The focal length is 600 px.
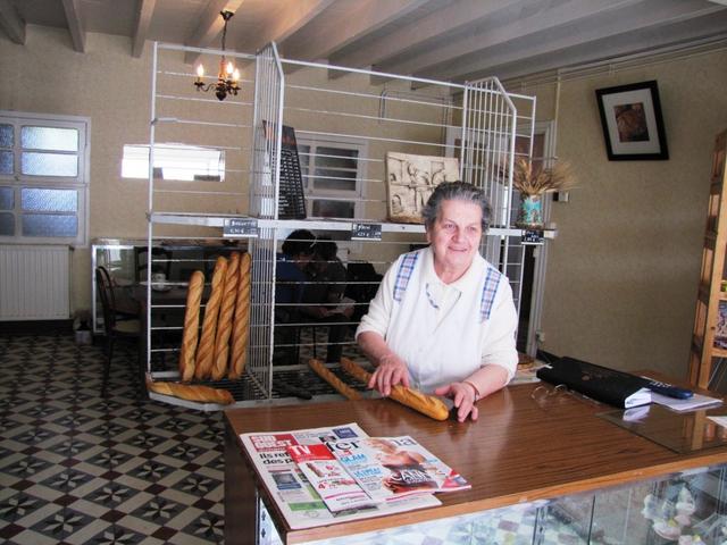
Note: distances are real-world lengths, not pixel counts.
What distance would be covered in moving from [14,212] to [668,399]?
6071 mm

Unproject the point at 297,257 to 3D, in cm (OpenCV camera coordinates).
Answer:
(-48, -11, 434)

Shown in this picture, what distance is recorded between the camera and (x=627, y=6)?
3.81 metres

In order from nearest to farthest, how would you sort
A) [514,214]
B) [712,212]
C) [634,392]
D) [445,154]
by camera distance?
[634,392] → [712,212] → [514,214] → [445,154]

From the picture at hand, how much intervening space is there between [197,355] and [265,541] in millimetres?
1409

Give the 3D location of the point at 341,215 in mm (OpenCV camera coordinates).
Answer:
(-274, -709, 7438)

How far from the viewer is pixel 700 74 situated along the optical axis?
435cm

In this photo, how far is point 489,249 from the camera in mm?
3287

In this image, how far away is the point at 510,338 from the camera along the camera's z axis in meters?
1.87

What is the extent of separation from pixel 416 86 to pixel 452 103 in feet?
1.83

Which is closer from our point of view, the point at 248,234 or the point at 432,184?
the point at 248,234

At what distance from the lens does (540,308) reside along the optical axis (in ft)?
18.9

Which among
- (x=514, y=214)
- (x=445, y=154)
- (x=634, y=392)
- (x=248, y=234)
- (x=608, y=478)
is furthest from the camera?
(x=445, y=154)

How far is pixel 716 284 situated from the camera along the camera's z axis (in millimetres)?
3262

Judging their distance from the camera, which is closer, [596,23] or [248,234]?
[248,234]

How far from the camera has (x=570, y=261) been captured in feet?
17.9

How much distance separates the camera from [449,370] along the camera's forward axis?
1.89 meters

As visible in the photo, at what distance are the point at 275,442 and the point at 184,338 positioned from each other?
120cm

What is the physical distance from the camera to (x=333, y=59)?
20.6ft

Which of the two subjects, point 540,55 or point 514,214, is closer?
point 540,55

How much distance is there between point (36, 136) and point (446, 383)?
557 centimetres

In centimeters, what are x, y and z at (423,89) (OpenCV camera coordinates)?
(72, -220, 722)

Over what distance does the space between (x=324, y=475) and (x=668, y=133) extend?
14.6 ft
